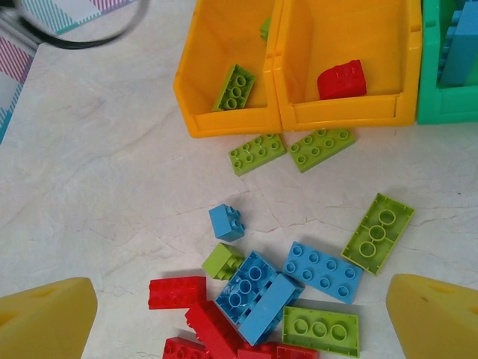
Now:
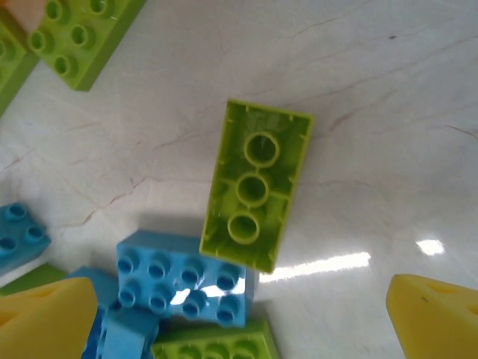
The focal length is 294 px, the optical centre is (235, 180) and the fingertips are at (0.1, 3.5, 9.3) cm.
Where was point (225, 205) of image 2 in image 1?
[361, 236]
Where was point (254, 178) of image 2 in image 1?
[379, 228]
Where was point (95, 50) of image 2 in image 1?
[318, 158]
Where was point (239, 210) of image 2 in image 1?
[367, 241]
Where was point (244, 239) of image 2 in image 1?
[366, 255]
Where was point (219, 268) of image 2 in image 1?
[348, 266]
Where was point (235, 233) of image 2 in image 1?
[362, 251]
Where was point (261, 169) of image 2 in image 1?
[383, 225]
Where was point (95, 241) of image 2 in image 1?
[270, 242]
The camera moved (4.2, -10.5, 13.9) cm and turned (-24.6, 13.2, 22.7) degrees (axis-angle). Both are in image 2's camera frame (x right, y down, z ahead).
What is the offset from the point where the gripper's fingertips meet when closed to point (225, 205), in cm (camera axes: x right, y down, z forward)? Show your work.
In image 1: (361, 236)
Lens distortion: small
With the camera's turn undone = (361, 236) rotated by (24.6, -13.2, -22.7) degrees = (278, 72)
Shift in y = 72 − 205 = -133 px
Pixels from centre = 72 − 180 = -108 px
Depth = (focal length × move down − pixels from centre × move ahead) / shift = (294 × (-10.5) − (-108) × 13.9) / (-133) = (-3087 − (-1501.2)) / (-133) = -1585.8 / (-133) = 11.9 cm
Right of the camera = (x − centre x) × depth / focal length = (225 − 235) × 11.9 / 294 = -0.4 cm
Down from the camera = (y − centre y) × depth / focal length = (205 − 180) × 11.9 / 294 = 1.0 cm
From the fingertips = (right, down, depth) − fingertips = (-0.4, 1.0, 11.9) − (0.1, 3.5, 9.3) = (-0.5, -2.5, 2.6) cm
Between the fingers? no
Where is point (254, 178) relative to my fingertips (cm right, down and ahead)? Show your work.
In image 1: (379, 228)
Lens distortion: small
With the camera's turn undone = (379, 228) rotated by (24.6, -13.2, -22.7) degrees = (291, 58)
Shift in y = 58 − 178 = -120 px
Pixels from centre = 58 − 180 = -122 px
Depth = (focal length × move down − pixels from centre × move ahead) / shift = (294 × (-10.5) − (-122) × 13.9) / (-120) = (-3087 − (-1695.8)) / (-120) = -1391.2 / (-120) = 11.6 cm
Right of the camera = (x − centre x) × depth / focal length = (254 − 235) × 11.6 / 294 = 0.7 cm
Down from the camera = (y − centre y) × depth / focal length = (178 − 180) × 11.6 / 294 = -0.1 cm
From the fingertips = (right, down, depth) − fingertips = (0.7, -0.1, 11.6) − (0.1, 3.5, 9.3) = (0.6, -3.6, 2.3) cm
Between the fingers? no
